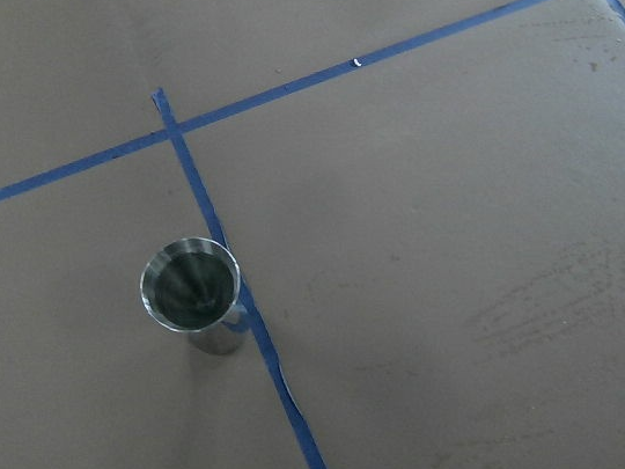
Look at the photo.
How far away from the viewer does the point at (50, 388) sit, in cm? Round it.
It's about 35cm away.
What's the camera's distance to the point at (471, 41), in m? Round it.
Roughly 0.46m from the viewpoint.
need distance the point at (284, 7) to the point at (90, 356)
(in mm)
321mm or so.
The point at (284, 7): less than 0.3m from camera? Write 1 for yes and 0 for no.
0
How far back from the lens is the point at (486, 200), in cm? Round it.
41cm.
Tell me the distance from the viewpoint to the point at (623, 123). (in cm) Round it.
44cm or so.
